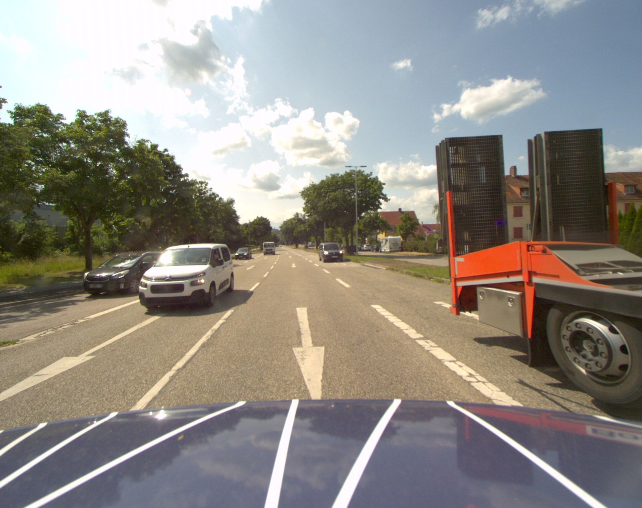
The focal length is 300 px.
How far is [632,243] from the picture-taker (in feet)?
71.7

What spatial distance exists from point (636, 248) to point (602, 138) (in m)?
23.3

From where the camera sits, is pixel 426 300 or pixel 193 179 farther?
pixel 193 179

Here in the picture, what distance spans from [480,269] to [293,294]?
7.07 meters

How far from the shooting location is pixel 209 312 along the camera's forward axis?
787 cm

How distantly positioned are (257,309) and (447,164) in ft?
18.5

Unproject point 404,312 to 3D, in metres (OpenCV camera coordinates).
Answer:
(1.95, 1.39, 7.44)

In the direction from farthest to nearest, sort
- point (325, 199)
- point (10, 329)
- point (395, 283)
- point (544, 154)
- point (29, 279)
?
point (325, 199) > point (29, 279) > point (395, 283) > point (10, 329) > point (544, 154)

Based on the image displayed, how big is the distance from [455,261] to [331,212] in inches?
1255

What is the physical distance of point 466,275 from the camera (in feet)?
14.2

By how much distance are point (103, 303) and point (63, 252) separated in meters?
38.4

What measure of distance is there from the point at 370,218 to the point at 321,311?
6586 centimetres

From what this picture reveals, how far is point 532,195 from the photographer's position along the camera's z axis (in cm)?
524

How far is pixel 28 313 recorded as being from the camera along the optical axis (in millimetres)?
8447

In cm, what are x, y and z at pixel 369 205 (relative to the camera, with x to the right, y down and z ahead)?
(536, -552, 3491)

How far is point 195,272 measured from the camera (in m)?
7.77

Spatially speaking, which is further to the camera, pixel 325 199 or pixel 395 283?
pixel 325 199

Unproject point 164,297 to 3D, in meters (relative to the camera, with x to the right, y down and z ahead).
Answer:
(-3.81, 1.06, 7.02)

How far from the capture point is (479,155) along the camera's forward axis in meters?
5.04

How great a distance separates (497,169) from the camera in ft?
16.0

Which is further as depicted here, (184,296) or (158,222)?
(158,222)

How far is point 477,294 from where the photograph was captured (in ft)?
14.2

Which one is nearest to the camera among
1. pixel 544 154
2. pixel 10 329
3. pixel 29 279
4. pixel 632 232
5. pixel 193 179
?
pixel 544 154
